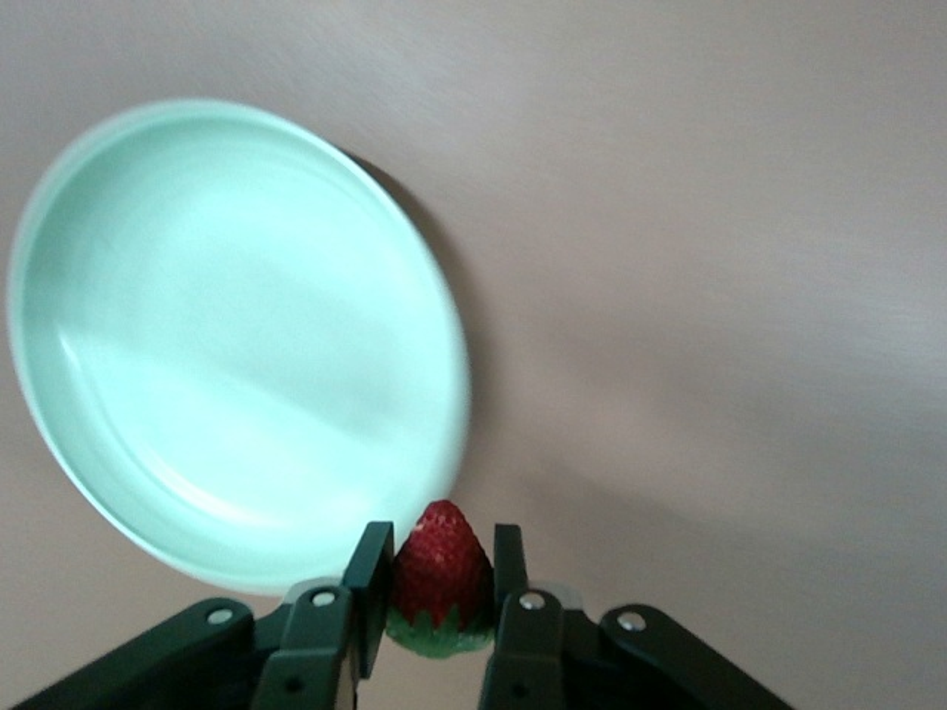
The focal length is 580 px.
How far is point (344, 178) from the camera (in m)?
0.21
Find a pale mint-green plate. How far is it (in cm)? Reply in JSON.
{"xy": [222, 340], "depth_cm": 24.9}
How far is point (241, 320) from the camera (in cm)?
24.5
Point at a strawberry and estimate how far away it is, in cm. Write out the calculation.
Location: (440, 576)
Endpoints: (439, 500), (439, 658)
Apparent span = 658 - 500 = 158 px
True span ≈ 3.9 cm
Distance = focal length · true span / apparent span = 580 · 3.9 / 158 = 14.3 cm
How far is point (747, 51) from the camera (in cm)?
19.2
